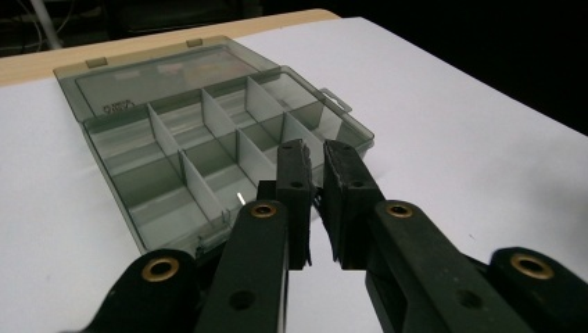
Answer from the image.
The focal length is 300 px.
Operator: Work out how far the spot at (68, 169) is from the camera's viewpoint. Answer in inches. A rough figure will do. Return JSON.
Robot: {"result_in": 9}
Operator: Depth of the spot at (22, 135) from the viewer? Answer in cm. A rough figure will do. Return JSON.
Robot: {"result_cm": 26}
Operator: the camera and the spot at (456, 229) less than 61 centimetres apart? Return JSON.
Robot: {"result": true}
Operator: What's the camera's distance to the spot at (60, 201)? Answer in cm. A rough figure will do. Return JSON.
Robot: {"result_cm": 22}
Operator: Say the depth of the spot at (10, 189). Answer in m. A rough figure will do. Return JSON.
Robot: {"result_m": 0.22}
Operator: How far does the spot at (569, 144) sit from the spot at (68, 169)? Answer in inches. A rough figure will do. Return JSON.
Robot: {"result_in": 21}
